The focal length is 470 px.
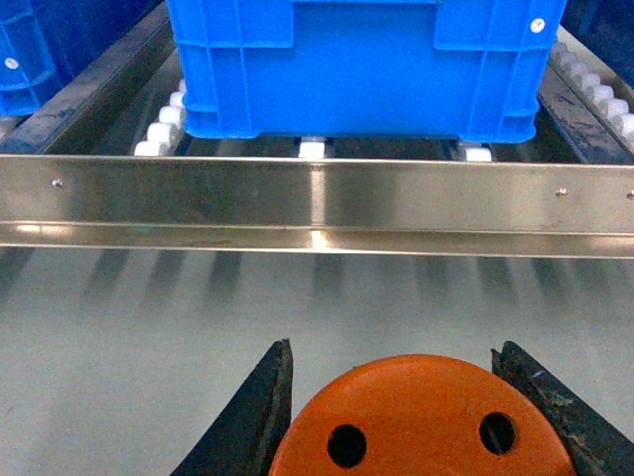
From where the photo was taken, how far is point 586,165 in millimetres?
346

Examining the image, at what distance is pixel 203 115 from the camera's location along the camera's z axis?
403 mm

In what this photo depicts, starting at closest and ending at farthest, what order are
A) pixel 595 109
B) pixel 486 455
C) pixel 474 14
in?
pixel 486 455 < pixel 474 14 < pixel 595 109

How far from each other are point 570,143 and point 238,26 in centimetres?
28.1

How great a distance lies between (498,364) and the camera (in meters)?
0.093

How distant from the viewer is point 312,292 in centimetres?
75.0

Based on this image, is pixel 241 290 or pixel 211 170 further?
pixel 241 290

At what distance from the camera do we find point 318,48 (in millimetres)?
352

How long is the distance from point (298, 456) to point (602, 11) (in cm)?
73.2

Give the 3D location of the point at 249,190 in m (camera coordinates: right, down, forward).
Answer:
(-0.053, -0.037, 0.367)

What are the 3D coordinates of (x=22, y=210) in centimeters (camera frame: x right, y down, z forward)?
(-24.5, -2.3, 39.5)

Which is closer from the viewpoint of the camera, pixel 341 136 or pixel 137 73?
pixel 341 136

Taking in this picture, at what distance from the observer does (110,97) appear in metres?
0.483

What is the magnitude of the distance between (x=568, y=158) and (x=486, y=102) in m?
0.085

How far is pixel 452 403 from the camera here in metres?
0.071

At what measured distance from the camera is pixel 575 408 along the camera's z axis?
0.244ft

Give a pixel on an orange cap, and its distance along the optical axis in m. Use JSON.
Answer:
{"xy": [420, 447], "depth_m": 0.067}

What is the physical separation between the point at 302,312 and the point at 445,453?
2.192ft
